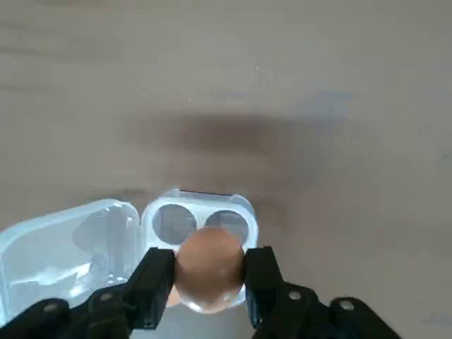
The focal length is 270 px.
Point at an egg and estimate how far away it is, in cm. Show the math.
Location: (209, 258)
Edge pixels: (207, 313), (211, 228)
Span in the image = √((211 − 207)² + (313 − 228)²) = 85 px
Real span ≈ 3.9 cm
Depth = focal length × real span / span in the image = 270 × 3.9 / 85 = 12.4 cm
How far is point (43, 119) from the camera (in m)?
0.257
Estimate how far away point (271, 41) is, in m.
0.229
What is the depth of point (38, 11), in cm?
23.4
